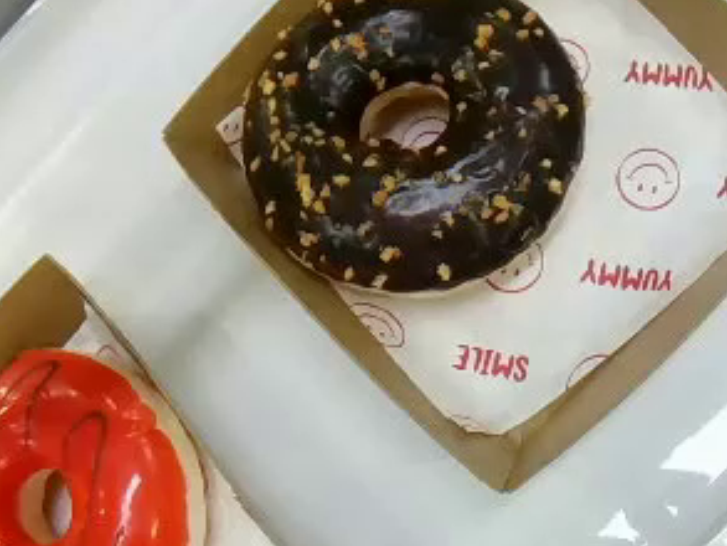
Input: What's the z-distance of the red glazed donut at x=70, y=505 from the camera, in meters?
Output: about 0.244 m
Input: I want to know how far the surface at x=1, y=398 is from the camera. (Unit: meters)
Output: about 0.246 m
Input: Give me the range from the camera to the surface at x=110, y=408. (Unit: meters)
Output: about 0.234 m
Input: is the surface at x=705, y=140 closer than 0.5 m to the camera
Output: yes
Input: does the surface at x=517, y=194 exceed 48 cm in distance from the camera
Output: no
